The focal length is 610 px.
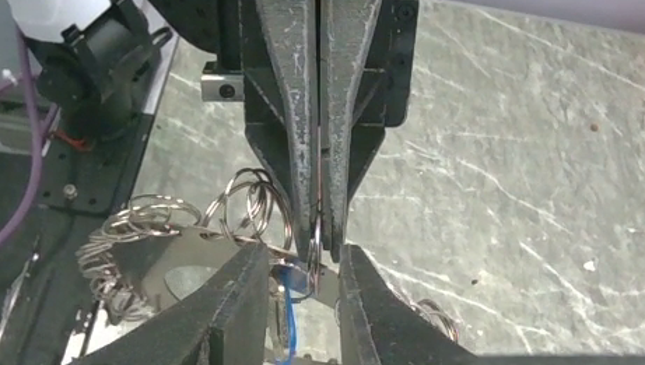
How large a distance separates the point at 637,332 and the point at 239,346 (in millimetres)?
550

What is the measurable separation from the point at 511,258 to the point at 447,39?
27.5 cm

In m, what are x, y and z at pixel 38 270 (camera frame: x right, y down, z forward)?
(-0.236, 0.073, 0.503)

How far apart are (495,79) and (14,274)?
20.58 inches

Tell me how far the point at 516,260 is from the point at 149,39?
1.258 feet

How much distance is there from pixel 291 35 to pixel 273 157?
0.150ft

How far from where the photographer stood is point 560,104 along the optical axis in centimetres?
67.8

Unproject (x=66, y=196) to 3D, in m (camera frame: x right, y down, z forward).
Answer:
(-0.224, 0.012, 0.530)

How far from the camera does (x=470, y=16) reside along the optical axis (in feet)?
2.401

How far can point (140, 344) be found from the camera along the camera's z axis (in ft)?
0.278

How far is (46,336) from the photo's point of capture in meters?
0.478

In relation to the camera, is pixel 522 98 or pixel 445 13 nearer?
pixel 522 98

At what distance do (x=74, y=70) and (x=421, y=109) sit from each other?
13.70 inches

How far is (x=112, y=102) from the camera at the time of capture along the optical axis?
523mm

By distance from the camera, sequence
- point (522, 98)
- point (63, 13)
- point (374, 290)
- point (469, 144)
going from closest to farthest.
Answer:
point (374, 290)
point (63, 13)
point (469, 144)
point (522, 98)

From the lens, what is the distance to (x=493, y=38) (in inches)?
28.24

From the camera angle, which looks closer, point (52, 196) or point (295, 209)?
point (295, 209)

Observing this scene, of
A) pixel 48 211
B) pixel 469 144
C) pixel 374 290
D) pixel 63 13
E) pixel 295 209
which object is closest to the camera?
pixel 374 290

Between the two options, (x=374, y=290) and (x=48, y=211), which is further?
(x=48, y=211)

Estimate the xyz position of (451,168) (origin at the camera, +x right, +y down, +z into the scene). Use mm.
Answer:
(130, -14, 614)

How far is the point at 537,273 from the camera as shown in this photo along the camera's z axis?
0.566 metres

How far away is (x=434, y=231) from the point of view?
0.574 m

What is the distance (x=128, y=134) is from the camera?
22.46 inches
